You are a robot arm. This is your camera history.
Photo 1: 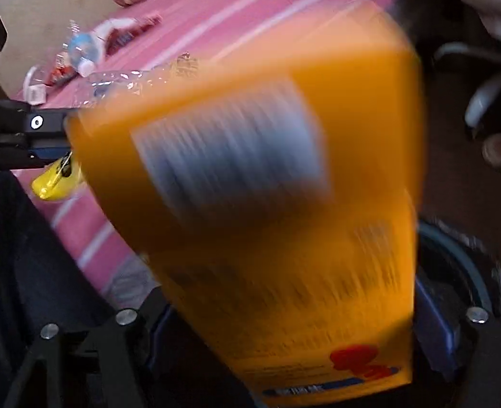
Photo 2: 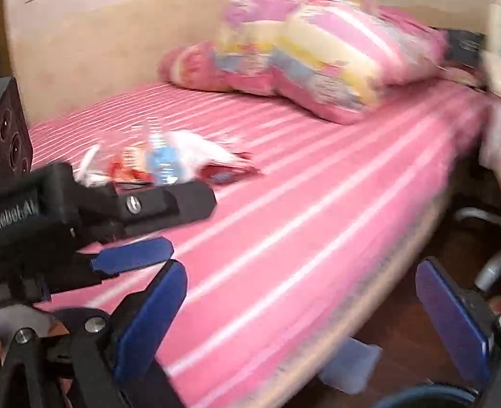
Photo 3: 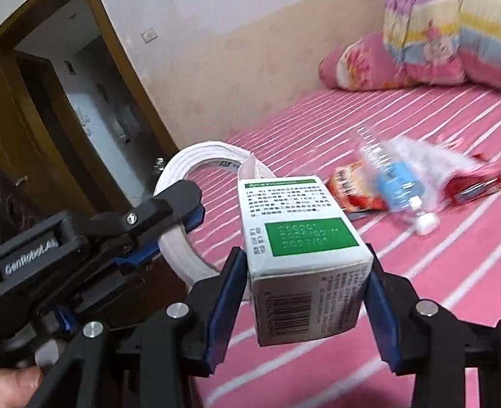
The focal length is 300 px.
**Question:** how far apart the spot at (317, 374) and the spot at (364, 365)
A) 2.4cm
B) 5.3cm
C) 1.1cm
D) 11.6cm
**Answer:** B)

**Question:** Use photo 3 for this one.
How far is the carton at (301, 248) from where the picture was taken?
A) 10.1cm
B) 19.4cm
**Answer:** A)

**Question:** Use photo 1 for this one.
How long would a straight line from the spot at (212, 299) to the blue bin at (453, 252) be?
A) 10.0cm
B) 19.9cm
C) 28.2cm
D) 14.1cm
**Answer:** C)

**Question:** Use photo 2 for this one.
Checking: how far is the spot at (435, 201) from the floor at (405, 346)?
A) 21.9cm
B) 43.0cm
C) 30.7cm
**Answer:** B)

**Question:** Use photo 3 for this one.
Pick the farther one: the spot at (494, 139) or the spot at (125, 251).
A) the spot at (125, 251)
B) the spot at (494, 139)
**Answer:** B)

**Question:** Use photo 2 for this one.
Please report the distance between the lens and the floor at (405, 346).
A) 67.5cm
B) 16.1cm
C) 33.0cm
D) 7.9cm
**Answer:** A)

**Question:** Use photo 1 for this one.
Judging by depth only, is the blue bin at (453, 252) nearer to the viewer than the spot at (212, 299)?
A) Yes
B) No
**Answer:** B)

